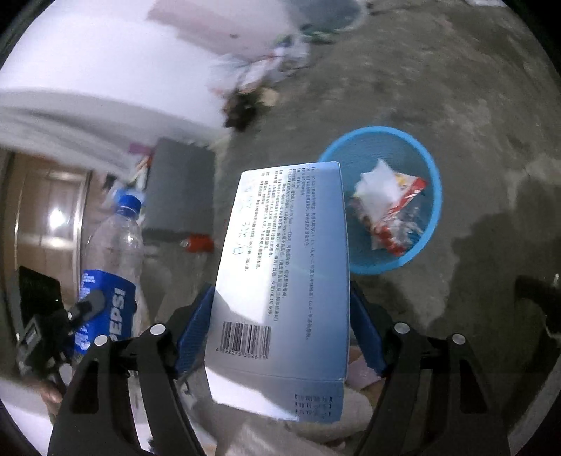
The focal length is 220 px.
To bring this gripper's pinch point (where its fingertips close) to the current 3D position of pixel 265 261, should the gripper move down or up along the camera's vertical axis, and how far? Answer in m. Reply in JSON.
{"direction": "up", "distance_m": 0.020}

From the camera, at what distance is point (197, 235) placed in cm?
114.1

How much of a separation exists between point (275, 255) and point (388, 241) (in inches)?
11.30

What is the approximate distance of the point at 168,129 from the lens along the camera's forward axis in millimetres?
1077

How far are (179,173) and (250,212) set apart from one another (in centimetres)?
115.7

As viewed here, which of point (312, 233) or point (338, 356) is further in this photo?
point (312, 233)

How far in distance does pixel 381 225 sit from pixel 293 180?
0.259 metres

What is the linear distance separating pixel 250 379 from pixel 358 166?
0.432 metres

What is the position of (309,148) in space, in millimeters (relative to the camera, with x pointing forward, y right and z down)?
(721, 112, -295)

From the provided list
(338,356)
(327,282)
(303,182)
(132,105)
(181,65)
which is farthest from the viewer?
(181,65)

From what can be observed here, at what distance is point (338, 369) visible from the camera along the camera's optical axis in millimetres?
81

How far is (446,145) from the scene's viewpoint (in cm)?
37.8

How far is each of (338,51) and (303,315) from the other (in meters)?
0.989

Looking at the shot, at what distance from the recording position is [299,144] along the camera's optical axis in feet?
2.486

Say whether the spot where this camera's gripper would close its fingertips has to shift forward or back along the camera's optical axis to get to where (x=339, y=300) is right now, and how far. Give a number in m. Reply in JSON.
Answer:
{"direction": "back", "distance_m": 0.031}

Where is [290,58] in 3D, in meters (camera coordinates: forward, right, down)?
(0.748, 0.058, -0.790)

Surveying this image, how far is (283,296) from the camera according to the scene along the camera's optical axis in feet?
0.349

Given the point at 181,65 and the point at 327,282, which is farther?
the point at 181,65

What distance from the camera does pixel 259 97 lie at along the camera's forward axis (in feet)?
3.076

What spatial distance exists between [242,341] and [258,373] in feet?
0.063

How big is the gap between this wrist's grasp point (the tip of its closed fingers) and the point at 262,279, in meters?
0.022

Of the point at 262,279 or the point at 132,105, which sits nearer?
the point at 262,279

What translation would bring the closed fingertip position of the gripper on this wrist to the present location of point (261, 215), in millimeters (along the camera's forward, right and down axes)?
(4, -11, -47)

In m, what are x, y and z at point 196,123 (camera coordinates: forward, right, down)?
(1.080, -0.478, -0.632)

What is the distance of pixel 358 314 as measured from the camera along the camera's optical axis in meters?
0.098

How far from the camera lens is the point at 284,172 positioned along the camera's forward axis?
14.8cm

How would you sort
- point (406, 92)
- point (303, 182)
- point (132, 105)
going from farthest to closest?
point (132, 105) > point (406, 92) > point (303, 182)
